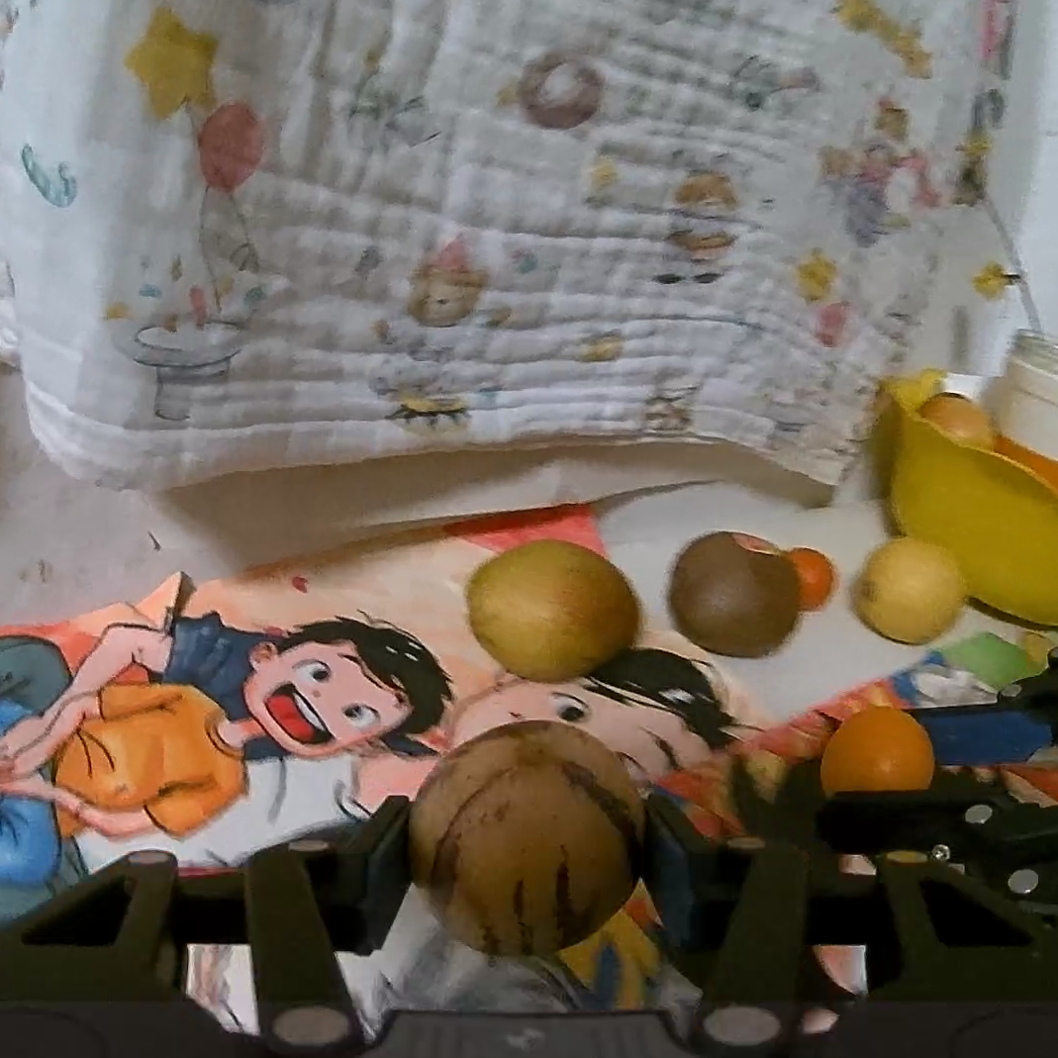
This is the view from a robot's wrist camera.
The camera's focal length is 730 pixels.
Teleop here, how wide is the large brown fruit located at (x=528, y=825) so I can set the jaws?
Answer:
Something like 4.4 cm.
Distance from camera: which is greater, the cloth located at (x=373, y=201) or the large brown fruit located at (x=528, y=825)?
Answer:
That's the cloth.
